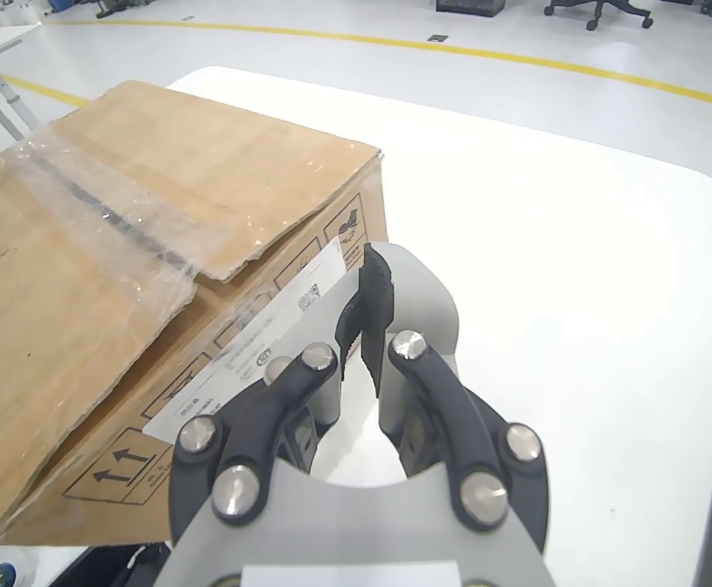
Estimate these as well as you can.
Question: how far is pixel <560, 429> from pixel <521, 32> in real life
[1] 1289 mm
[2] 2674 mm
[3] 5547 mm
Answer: 2

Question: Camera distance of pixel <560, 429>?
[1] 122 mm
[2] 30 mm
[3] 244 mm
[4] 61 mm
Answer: 3

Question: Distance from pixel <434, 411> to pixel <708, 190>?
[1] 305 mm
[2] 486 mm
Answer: 2

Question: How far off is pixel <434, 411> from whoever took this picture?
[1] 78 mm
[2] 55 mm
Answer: 1

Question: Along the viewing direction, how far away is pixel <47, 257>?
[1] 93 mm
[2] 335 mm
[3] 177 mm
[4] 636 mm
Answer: 3

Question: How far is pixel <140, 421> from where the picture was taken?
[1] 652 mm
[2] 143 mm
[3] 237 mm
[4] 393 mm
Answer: 2

